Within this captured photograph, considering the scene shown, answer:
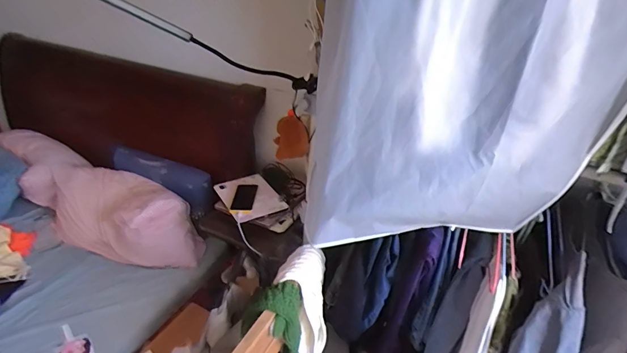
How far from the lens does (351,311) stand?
106.8 cm

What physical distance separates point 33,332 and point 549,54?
158.0cm

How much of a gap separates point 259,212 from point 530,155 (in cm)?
85.8

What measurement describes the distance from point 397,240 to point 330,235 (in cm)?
22.6

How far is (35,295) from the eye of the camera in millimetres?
1323

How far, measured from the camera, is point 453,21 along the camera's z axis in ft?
1.867

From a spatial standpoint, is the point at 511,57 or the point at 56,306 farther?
the point at 56,306

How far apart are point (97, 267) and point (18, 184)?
0.605m

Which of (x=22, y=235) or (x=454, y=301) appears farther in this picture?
(x=22, y=235)

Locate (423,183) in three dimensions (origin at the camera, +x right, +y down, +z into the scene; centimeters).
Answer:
(18.6, 1.1, 64.6)

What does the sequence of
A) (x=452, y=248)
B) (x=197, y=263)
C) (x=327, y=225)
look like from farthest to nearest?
(x=197, y=263), (x=452, y=248), (x=327, y=225)

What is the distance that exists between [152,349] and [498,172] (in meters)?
1.223

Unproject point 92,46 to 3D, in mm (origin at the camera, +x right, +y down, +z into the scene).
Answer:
(-1058, -621, 1831)

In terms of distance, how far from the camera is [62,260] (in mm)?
1543

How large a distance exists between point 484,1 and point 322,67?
10.97 inches

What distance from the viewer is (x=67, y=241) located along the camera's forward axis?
162.5cm

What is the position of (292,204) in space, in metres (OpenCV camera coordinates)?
(-0.075, 0.098, 1.355)

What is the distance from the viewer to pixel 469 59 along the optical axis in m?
0.581

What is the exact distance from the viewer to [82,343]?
1.209 metres

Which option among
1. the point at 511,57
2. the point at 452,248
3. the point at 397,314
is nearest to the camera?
the point at 511,57

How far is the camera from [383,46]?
581mm

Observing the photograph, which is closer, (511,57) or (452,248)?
(511,57)

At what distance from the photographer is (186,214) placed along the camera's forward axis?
5.037 ft
